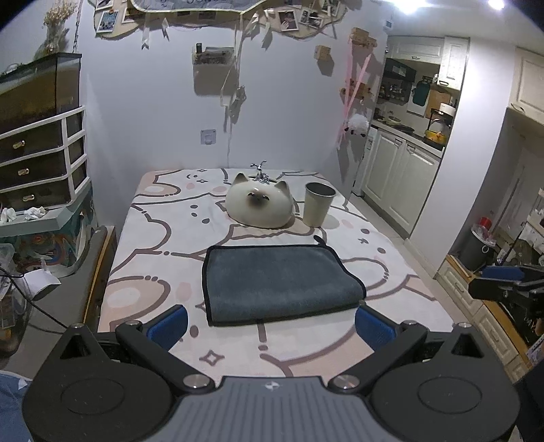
The depth of the surface at (347, 140) is 98.0 centimetres.
The surface at (240, 74) sits 72.1 centimetres from the camera.
The estimated distance from the surface at (363, 128) to the surface at (69, 292) is 120.3 centimetres.
From the lens, the surface at (363, 128) is about 88.2 centimetres away.
The range from the camera to the surface at (69, 292) is 59.6 centimetres.
